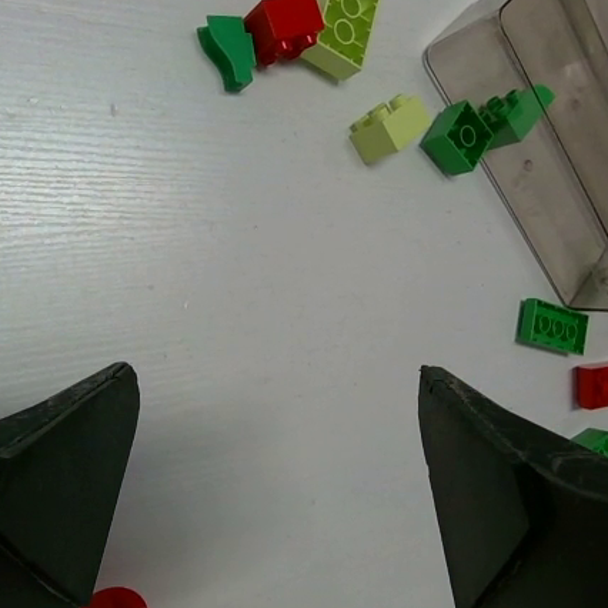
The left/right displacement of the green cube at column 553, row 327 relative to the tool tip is 193 mm right.
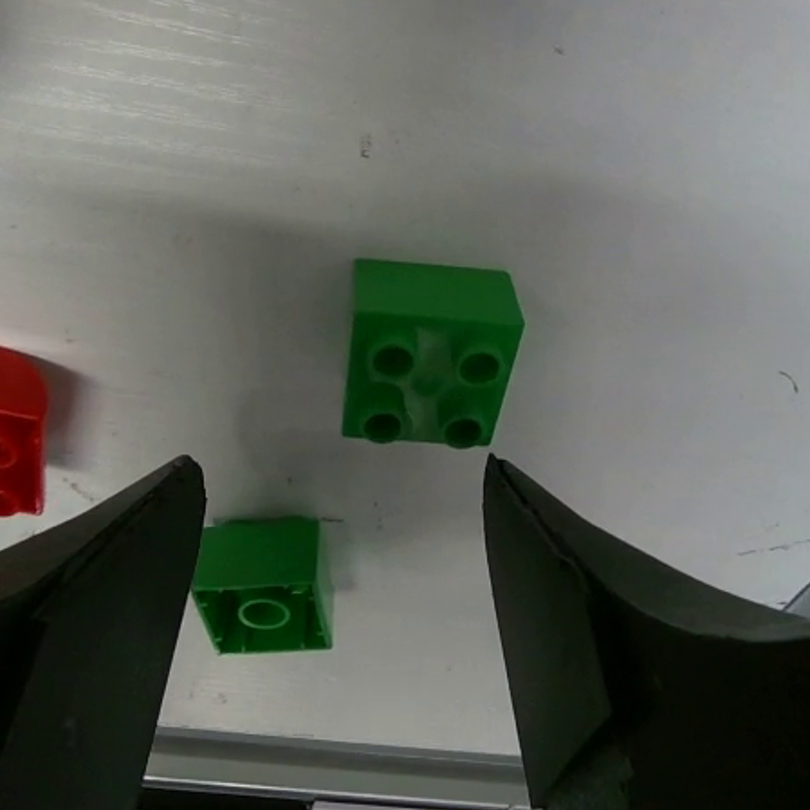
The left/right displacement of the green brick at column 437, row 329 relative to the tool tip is 18 mm right.
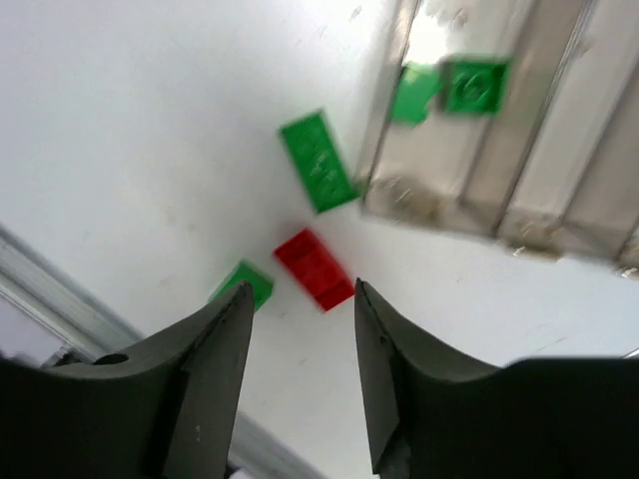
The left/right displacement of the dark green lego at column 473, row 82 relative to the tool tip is 95 mm right.
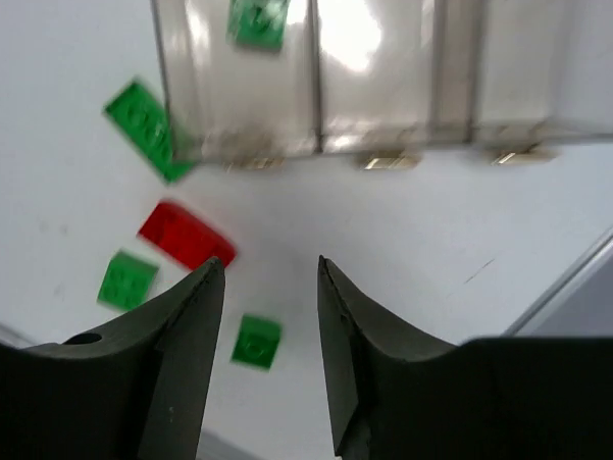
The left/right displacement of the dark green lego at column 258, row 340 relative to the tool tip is 15 mm left.
